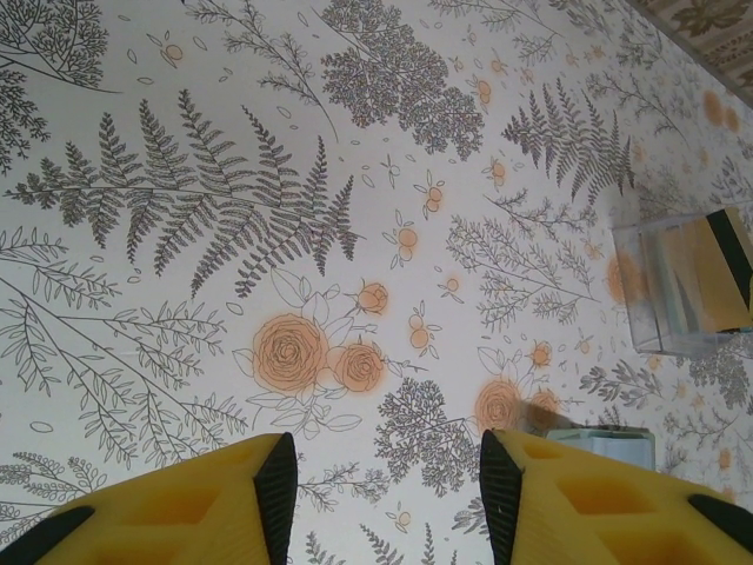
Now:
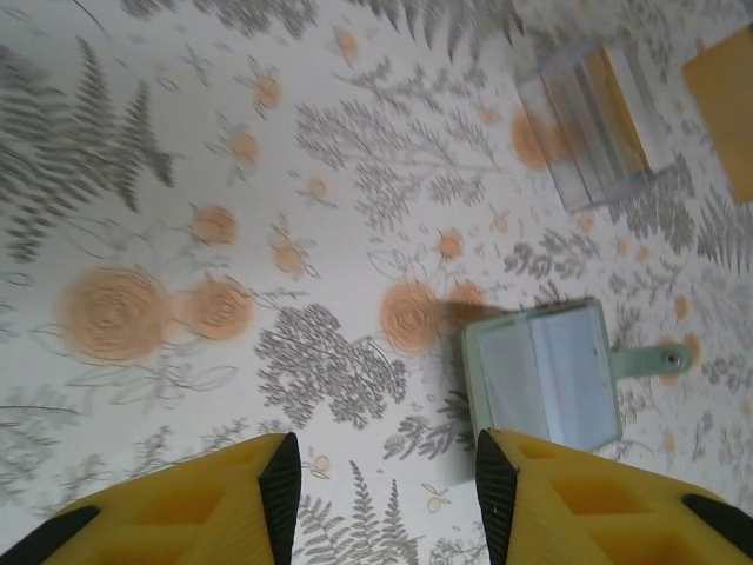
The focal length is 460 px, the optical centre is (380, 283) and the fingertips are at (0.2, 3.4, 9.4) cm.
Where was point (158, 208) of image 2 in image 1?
[338, 275]
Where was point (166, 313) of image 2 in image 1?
[324, 361]
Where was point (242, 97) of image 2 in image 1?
[416, 200]
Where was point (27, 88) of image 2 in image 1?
[277, 167]
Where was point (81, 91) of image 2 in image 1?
[310, 175]
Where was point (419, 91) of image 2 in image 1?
[543, 220]
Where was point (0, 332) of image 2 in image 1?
[215, 347]
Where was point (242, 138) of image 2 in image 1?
[408, 233]
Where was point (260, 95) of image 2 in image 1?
[428, 202]
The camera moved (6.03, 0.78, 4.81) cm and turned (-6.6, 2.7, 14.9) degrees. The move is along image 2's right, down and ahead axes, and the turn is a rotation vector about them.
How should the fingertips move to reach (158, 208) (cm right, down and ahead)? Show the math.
In image 1: (338, 275)
Lens distortion: small
Without the rotation = (338, 275) rotated by (6.6, -2.7, -14.9) degrees = (308, 236)
Parallax in x = 308 - 158 = 150 px
Pixels from centre = 308 - 380 = -72 px
Depth = (focal length * move right - pixels from centre * move ahead) / parallax = (460 * 6.03 - (-72) * 4.81) / 150 = (2773.8 - (-346.32)) / 150 = 3120.12 / 150 = 20.8 cm
Right of the camera = (x - centre x) * depth / focal length = (158 - 380) * 20.8 / 460 = -10.0 cm
Down from the camera = (y - centre y) * depth / focal length = (208 - 283) * 20.8 / 460 = -3.4 cm
From the fingertips = (right, down, depth) - fingertips = (-10.0, -3.4, 20.8) - (0.2, 3.4, 9.4) = (-10.2, -6.8, 11.4) cm
Between the fingers? no
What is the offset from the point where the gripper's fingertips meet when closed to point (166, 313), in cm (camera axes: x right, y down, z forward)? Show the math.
In image 1: (324, 361)
Lens distortion: small
Without the rotation = (324, 361) rotated by (6.6, -2.7, -14.9) degrees = (318, 323)
Parallax in x = 318 - 166 = 152 px
Pixels from centre = 318 - 380 = -62 px
Depth = (focal length * move right - pixels from centre * move ahead) / parallax = (460 * 6.03 - (-62) * 4.81) / 152 = (2773.8 - (-298.22)) / 152 = 3072.02 / 152 = 20.2 cm
Right of the camera = (x - centre x) * depth / focal length = (166 - 380) * 20.2 / 460 = -9.4 cm
Down from the camera = (y - centre y) * depth / focal length = (313 - 283) * 20.2 / 460 = 1.3 cm
From the fingertips = (right, down, depth) - fingertips = (-9.4, 1.3, 20.2) - (0.2, 3.4, 9.4) = (-9.6, -2.1, 10.8) cm
Between the fingers? no
